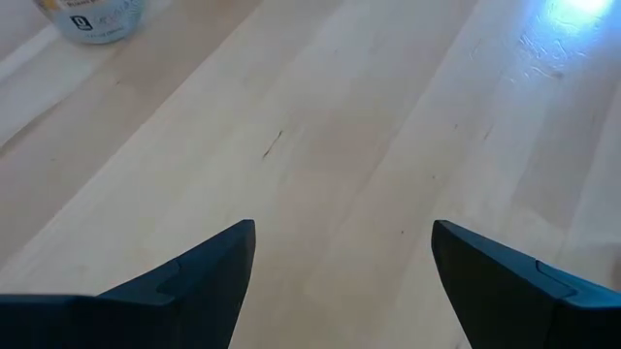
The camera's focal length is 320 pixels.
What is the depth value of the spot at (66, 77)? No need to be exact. About 20 cm.
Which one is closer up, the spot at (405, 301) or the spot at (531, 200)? The spot at (405, 301).
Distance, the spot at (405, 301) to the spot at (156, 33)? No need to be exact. About 24 cm.
